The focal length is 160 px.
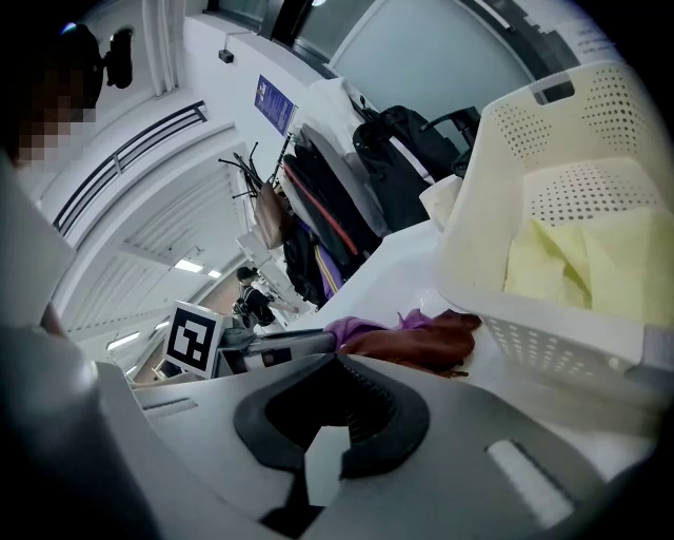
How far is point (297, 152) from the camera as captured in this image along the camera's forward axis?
69.1 cm

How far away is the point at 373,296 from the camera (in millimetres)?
342

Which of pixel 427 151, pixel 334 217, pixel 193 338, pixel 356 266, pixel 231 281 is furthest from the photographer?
pixel 231 281

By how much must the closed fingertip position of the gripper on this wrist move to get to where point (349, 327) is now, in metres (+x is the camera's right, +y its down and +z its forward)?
(0.023, 0.017, 0.093)

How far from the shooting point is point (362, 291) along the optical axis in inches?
14.05

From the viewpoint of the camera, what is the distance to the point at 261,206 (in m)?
0.806

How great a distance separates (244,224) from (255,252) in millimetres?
2350

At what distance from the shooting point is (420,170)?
0.427 meters

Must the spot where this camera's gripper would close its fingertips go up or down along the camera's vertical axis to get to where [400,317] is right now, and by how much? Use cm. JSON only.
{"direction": "down", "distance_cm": 4.3}

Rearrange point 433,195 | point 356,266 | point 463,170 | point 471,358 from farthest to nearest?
point 356,266 → point 433,195 → point 471,358 → point 463,170

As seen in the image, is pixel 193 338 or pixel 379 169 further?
pixel 379 169

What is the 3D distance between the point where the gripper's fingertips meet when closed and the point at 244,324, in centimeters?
13.7

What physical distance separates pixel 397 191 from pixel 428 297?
330mm

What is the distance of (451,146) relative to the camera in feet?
1.144

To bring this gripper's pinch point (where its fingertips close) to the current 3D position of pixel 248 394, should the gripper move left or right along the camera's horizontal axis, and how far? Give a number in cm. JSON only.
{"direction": "left", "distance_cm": 3.1}

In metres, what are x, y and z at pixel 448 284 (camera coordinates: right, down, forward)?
(0.055, 0.005, 0.069)

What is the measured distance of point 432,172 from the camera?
400 millimetres

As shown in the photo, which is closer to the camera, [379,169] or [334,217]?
[379,169]

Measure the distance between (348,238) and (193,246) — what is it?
12.036 ft

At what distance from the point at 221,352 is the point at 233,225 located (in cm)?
435.2

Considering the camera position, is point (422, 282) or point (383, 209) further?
point (383, 209)

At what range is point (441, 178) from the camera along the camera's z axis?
38.5 centimetres

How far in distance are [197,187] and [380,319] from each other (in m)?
2.785

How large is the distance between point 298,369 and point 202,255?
4518 millimetres

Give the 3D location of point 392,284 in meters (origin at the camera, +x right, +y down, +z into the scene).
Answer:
(0.127, 0.025, 0.352)

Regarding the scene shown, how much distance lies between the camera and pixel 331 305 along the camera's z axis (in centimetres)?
38.4

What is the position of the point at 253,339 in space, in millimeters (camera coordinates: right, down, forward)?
(-94, 75, 162)
